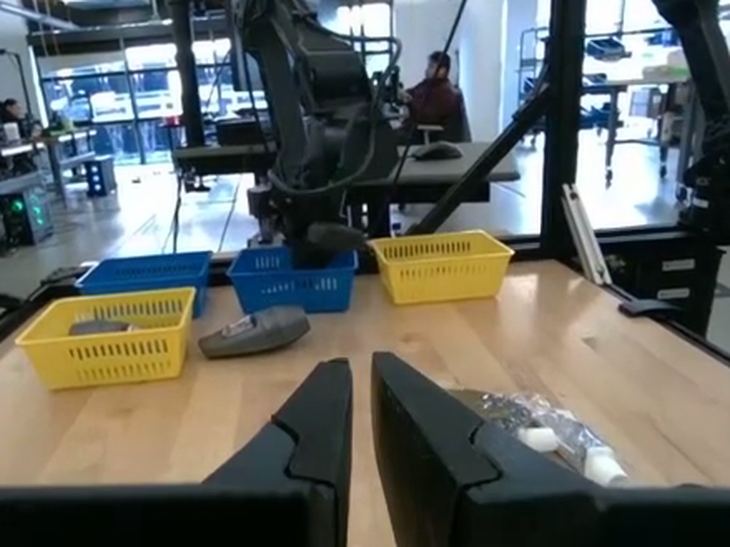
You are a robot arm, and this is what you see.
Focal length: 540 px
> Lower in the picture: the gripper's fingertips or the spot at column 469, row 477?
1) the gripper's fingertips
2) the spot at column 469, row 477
2) the spot at column 469, row 477
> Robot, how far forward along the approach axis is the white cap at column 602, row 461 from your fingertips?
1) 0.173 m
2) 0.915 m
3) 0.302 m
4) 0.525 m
1) 0.173 m
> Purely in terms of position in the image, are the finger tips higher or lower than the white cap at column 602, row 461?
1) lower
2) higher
2) higher
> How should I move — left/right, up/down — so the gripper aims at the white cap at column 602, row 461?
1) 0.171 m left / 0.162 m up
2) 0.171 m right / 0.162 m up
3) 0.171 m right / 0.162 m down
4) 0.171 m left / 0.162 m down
3) 0.171 m right / 0.162 m down
